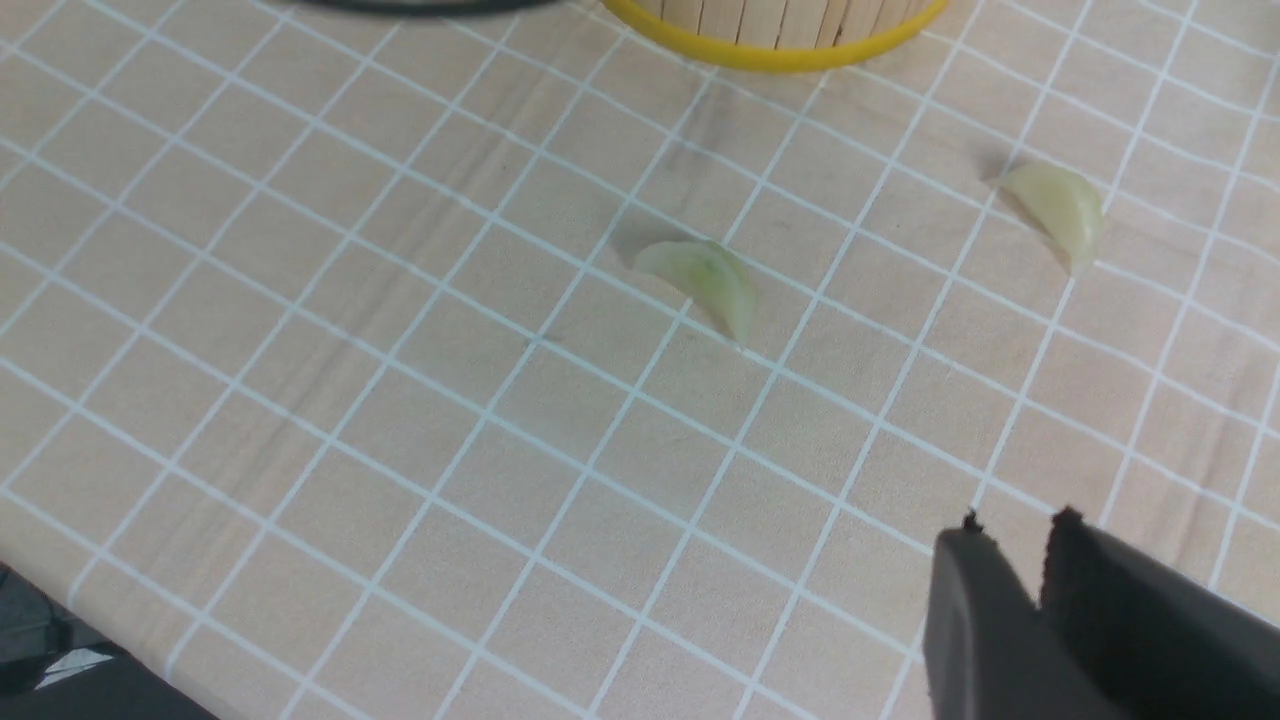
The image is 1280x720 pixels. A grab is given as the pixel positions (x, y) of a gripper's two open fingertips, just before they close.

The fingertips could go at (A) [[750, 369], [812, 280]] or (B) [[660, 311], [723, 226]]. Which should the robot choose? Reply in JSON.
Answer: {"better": "B", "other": "misses"}

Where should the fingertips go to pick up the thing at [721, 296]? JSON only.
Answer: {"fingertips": [[678, 315], [740, 244]]}

